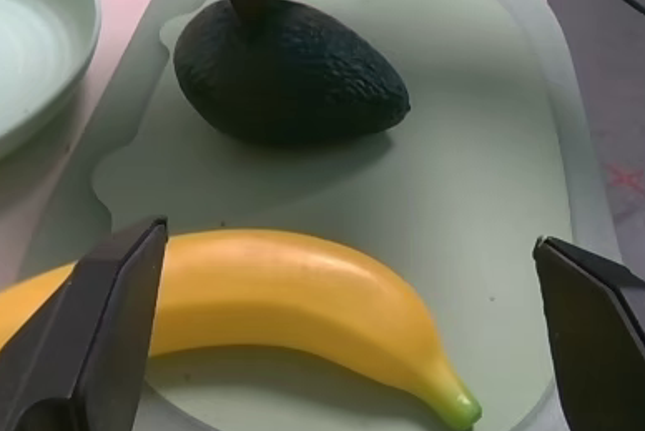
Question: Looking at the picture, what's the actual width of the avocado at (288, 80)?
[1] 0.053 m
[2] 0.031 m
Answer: [1]

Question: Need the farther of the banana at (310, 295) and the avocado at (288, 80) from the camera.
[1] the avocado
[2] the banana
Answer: [1]

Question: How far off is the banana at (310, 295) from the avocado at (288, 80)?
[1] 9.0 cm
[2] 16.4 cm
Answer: [1]

